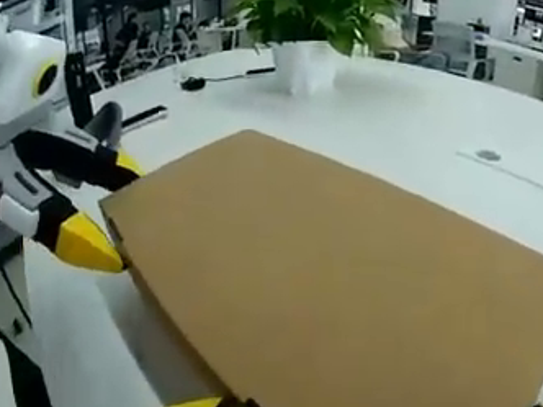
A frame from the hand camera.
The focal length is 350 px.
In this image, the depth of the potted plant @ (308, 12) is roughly 0.6 m.
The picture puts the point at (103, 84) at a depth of 4.5 m.
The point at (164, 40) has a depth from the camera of 5.3 m.
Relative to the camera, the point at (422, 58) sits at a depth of 2.5 m.
